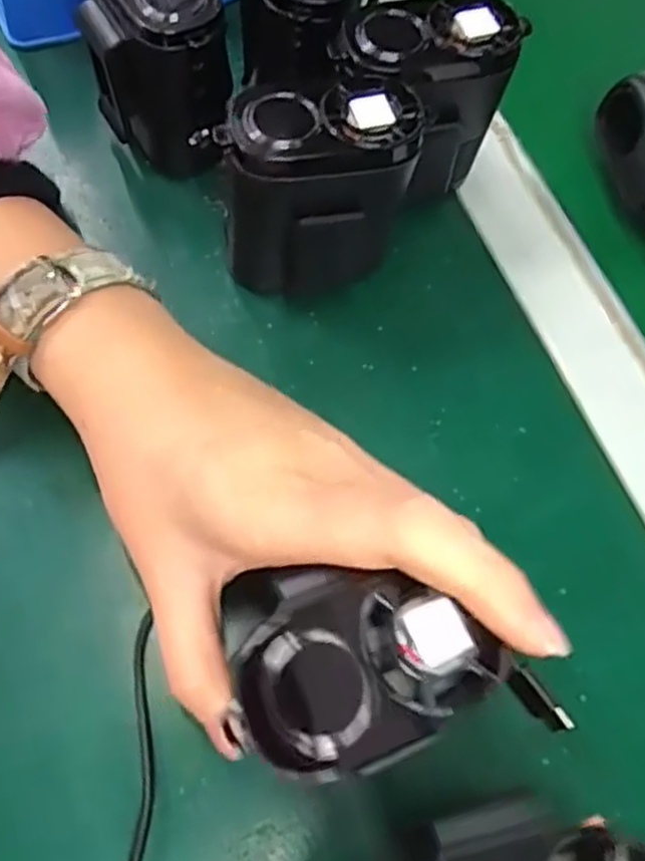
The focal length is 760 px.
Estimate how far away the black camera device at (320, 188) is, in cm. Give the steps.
Endpoints: (332, 83), (332, 292)
Real span ≈ 8.0 cm
Span in pixels = 292 - 83 = 209 px
Distance = focal length × real span / span in pixels = 760 × 8.0 / 209 = 29.1 cm
